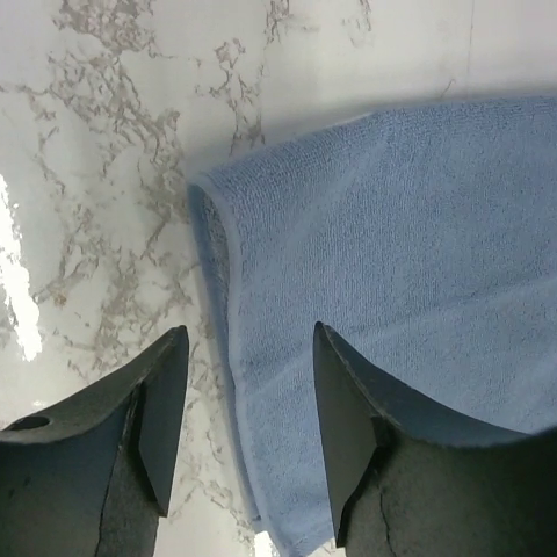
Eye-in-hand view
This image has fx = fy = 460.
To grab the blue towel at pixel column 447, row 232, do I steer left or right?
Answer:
Right!
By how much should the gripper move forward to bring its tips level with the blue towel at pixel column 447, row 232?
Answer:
9.1 cm ahead.
